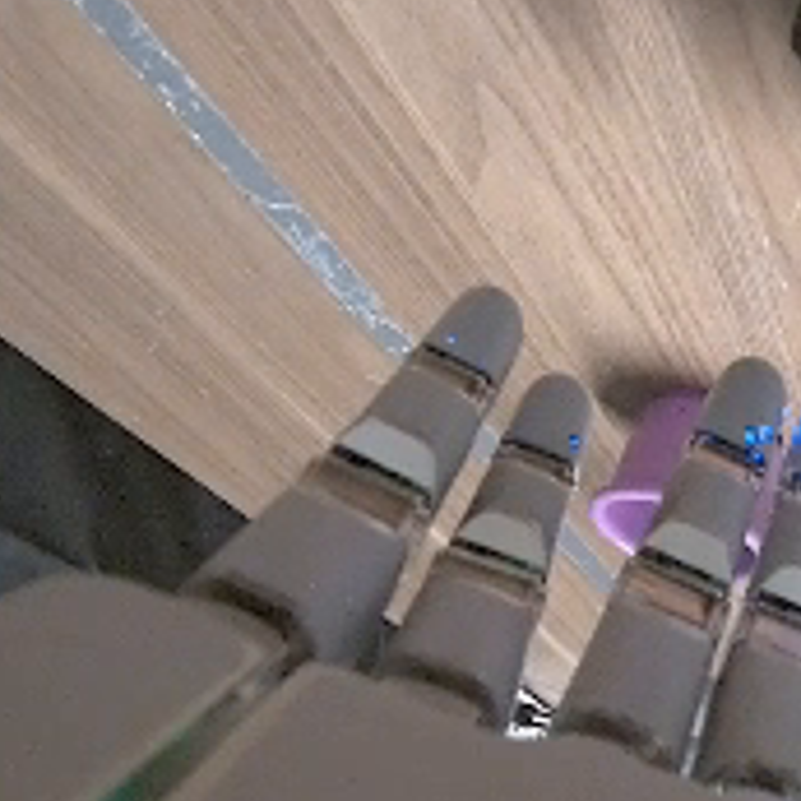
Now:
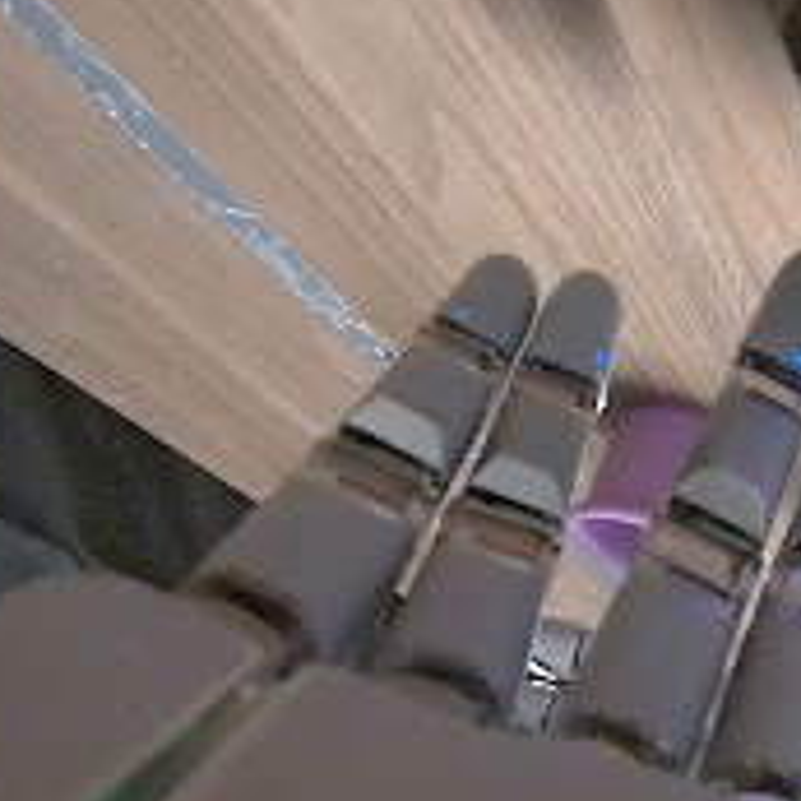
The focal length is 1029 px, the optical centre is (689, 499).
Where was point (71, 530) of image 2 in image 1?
[82, 545]
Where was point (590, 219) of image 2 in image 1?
[625, 197]
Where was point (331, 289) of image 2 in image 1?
[365, 284]
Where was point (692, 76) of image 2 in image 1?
[733, 42]
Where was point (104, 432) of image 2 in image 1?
[120, 455]
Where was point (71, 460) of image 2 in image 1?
[88, 480]
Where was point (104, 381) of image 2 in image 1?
[124, 401]
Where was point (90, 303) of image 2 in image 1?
[121, 313]
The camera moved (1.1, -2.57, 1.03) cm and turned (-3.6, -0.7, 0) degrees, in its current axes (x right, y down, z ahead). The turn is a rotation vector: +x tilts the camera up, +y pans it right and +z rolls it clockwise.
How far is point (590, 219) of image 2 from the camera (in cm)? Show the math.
In image 1: (625, 197)
Lens distortion: small, but non-square pixels can throw off triangulation
Depth ≈ 25.0 cm
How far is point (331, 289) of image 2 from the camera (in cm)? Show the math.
In image 1: (365, 284)
Lens distortion: small, but non-square pixels can throw off triangulation
Depth ≈ 33.3 cm
